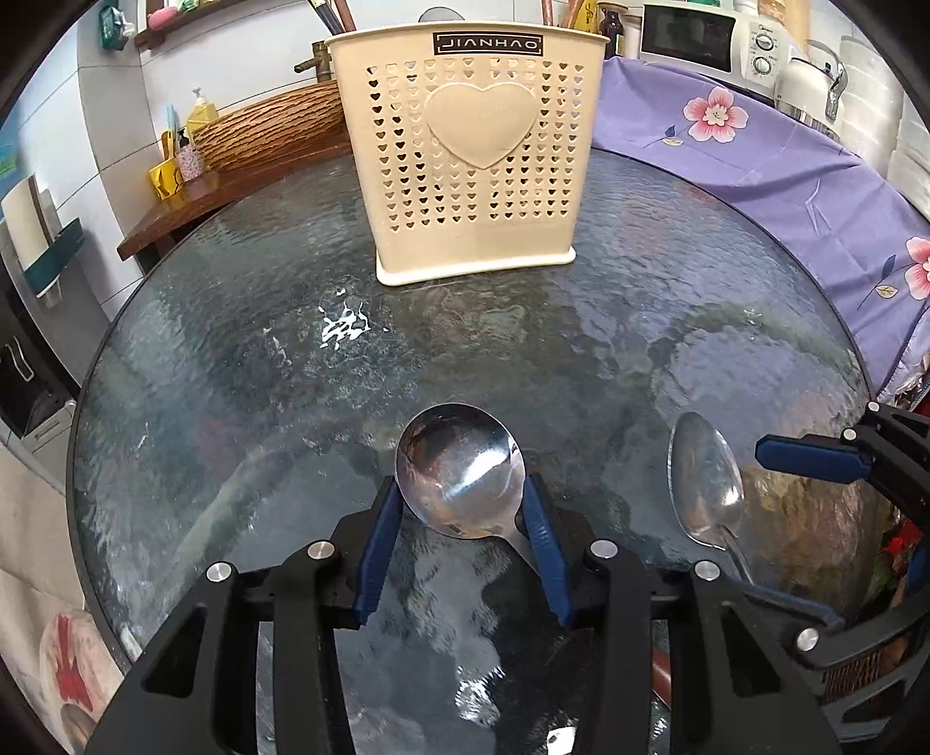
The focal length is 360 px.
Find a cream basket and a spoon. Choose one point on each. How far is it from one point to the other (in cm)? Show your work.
Cream basket: pixel (469, 121), depth ≈ 14.0 cm
Spoon: pixel (460, 473), depth ≈ 11.4 cm
Difference across the image ≈ 16.0 cm
Depth difference = 14.0 - 11.4 = 2.6 cm
Total distance = sqrt(difference across the image^2 + depth difference^2) = sqrt(16.0^2 + 2.6^2) = 16.2 cm
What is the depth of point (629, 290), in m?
0.210
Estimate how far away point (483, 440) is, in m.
0.120
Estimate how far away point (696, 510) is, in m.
0.120
